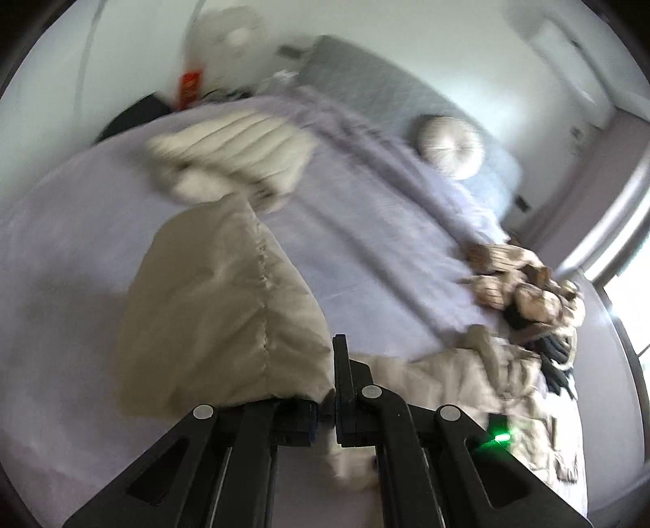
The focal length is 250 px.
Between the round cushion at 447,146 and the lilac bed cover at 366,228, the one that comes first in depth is the lilac bed cover.
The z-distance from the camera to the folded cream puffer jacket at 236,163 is 32.3 centimeters.
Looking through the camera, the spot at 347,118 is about 96.4 centimeters away.
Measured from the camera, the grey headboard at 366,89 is 115.1 centimeters away.
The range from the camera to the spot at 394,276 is 42.2 centimeters.
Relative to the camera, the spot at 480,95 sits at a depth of 103.9 centimeters.
